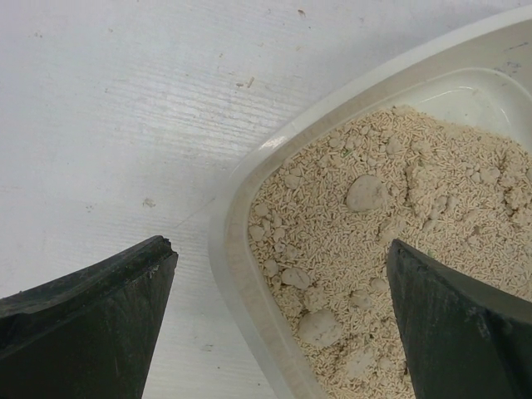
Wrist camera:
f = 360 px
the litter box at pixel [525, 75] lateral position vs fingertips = Right 17.3 cm
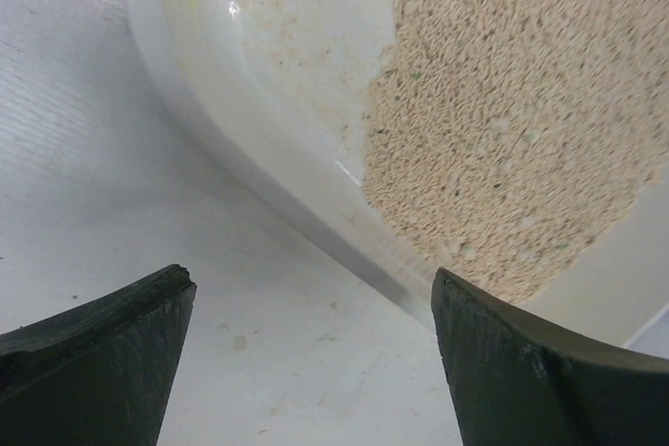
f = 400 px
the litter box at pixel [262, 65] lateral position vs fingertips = Left 2.3 cm
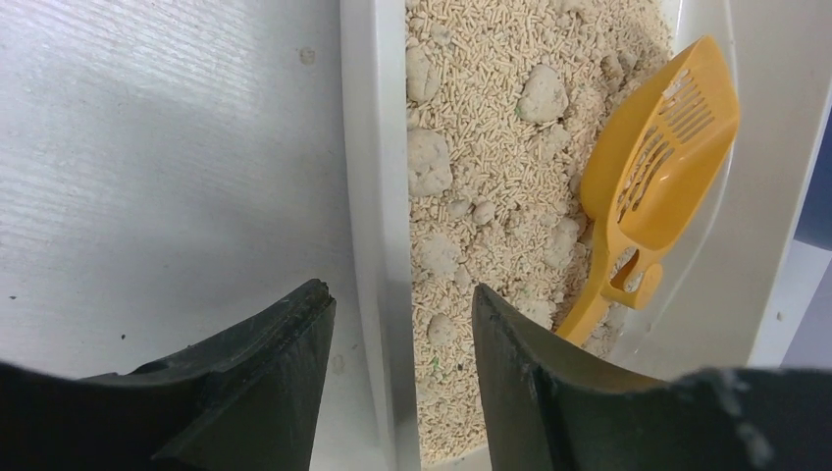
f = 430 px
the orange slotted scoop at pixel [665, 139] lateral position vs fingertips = Right 15.4 cm
